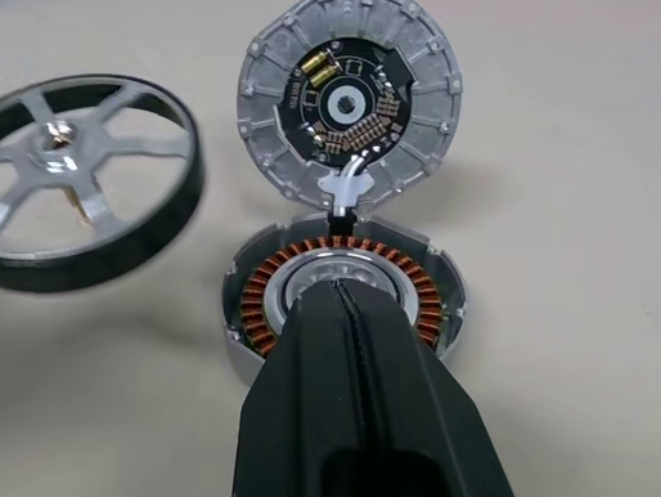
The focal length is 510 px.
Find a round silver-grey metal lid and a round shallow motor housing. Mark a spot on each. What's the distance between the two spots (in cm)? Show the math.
Round silver-grey metal lid: at (374, 14), depth ≈ 19.4 cm
Round shallow motor housing: at (66, 147), depth ≈ 15.2 cm
Gap in the image plane ≈ 11.7 cm
Depth gap = 19.4 − 15.2 = 4.2 cm
Distance = √(gap in the image plane² + depth gap²) = √(11.7² + 4.2²) = 12.4 cm
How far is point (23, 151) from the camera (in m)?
0.153
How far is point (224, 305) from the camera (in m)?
0.189
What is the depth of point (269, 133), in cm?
21.7
